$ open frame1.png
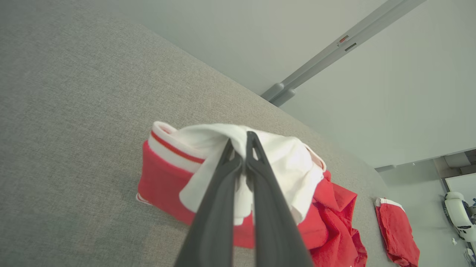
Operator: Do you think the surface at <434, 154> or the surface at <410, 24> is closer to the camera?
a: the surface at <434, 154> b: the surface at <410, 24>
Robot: b
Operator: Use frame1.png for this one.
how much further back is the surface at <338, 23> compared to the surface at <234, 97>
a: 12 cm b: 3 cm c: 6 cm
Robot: a
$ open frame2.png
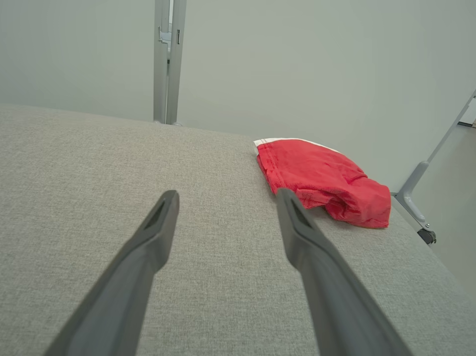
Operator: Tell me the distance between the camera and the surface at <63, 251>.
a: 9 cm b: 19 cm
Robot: b
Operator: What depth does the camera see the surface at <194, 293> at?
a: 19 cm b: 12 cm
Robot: a
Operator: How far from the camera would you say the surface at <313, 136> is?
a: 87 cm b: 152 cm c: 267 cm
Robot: a
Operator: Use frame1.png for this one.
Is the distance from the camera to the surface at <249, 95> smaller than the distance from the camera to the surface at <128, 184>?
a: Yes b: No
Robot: b
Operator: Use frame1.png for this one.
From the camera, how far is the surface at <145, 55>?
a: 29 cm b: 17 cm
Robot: a
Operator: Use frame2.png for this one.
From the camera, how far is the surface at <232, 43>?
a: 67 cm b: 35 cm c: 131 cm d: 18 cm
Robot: a
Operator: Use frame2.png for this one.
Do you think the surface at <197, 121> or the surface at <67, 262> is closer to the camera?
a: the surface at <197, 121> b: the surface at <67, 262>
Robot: b
